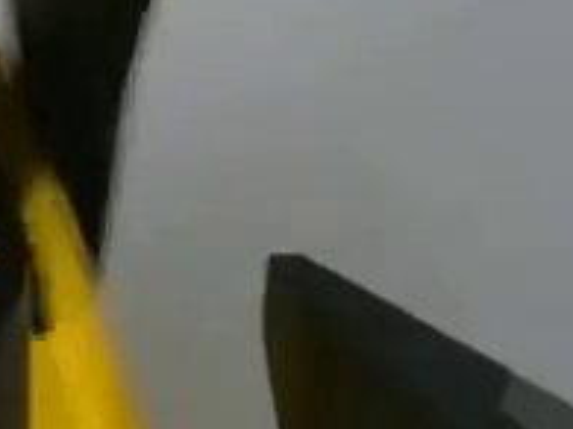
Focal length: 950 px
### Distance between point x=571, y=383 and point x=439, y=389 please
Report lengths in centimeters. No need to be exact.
The distance from point x=571, y=383 to point x=439, y=389 is 17 cm.

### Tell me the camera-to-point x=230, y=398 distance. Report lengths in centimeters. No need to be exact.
The distance between the lens and point x=230, y=398 is 23 cm.

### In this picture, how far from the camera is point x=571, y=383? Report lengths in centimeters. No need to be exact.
Point x=571, y=383 has a depth from the camera of 24 cm.

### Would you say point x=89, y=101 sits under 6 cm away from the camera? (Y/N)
N

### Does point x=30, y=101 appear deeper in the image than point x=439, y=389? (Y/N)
Y

